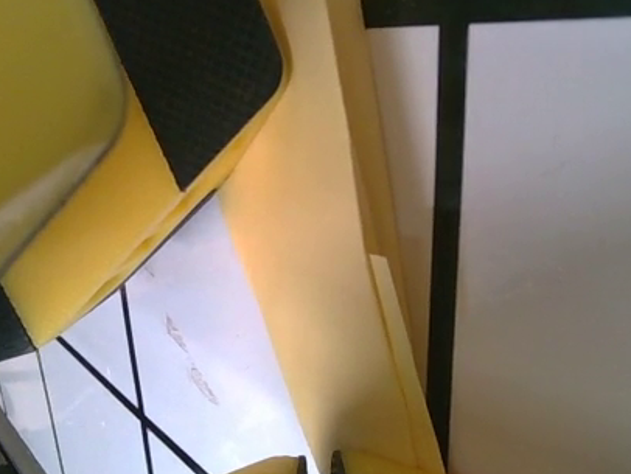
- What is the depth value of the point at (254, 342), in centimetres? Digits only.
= 11.2
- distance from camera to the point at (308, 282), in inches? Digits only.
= 3.6
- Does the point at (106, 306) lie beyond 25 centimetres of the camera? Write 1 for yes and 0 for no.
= 0
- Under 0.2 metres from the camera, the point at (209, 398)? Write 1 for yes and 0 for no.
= 1
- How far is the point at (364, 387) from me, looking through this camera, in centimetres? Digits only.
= 8.7
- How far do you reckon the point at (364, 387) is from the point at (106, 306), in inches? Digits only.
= 4.1
